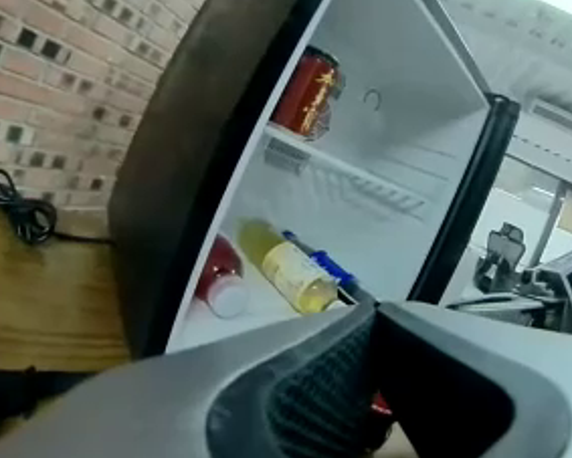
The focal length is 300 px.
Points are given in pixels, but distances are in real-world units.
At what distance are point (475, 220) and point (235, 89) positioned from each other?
46.9 centimetres

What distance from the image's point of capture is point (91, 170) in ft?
3.654

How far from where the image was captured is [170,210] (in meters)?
0.298

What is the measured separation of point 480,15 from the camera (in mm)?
2198

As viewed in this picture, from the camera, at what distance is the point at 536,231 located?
13.051 ft

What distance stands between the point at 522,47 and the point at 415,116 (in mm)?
3056

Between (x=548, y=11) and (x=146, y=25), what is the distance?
3.127 meters

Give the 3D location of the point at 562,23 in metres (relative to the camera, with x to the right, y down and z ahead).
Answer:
(2.478, -1.782, 1.596)

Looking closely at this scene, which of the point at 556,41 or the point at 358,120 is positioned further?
the point at 556,41

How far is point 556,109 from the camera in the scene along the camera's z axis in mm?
2801

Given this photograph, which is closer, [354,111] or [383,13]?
[383,13]

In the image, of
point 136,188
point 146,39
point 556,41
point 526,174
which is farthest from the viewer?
point 526,174

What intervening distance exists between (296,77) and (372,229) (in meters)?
0.340

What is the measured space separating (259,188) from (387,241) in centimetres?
25.8

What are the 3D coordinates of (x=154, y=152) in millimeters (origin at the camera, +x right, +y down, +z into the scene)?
(-174, -92, 393)

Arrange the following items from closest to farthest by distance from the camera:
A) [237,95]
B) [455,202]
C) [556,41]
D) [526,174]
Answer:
[237,95] → [455,202] → [556,41] → [526,174]

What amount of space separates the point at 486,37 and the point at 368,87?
3147mm

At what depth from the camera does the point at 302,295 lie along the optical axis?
1.447 ft

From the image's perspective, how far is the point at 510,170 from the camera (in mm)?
3967

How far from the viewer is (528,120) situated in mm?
3227

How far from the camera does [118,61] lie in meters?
0.923

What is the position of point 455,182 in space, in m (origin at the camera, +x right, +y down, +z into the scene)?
(0.303, -0.074, 0.490)

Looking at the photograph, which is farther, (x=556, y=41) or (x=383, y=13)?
(x=556, y=41)
